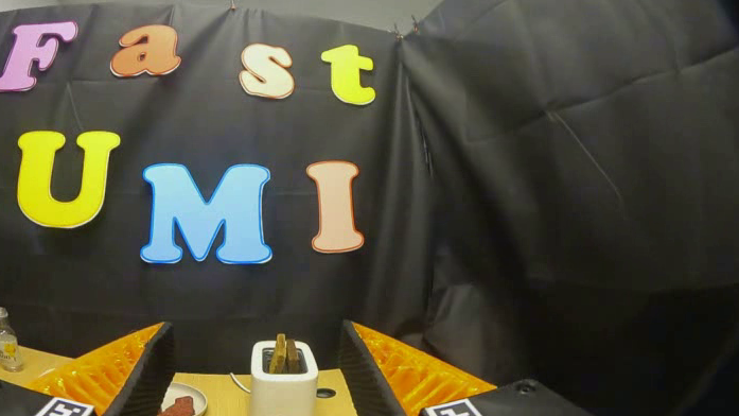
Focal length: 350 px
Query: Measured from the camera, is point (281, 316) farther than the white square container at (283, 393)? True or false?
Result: true
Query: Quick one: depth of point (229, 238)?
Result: Approximately 85cm.
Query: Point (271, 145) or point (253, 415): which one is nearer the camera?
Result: Looks like point (253, 415).
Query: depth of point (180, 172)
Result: I'd estimate 81cm.
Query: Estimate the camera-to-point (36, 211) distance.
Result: Its depth is about 58cm.
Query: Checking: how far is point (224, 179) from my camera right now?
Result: About 86cm.
